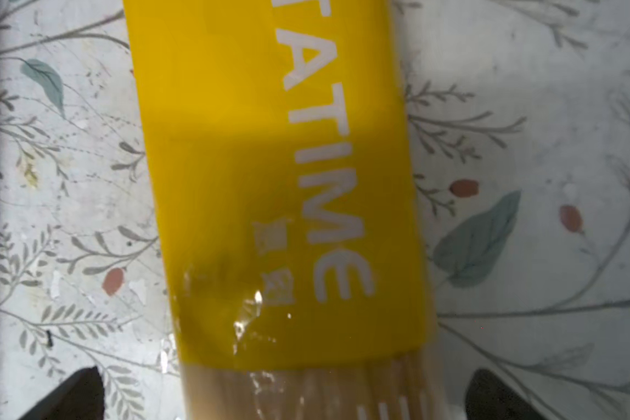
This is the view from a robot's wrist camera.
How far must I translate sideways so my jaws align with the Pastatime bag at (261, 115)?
0.005 m left
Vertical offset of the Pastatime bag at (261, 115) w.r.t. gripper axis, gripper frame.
0.058 m up
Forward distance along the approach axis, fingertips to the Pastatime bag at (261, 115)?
0.033 m
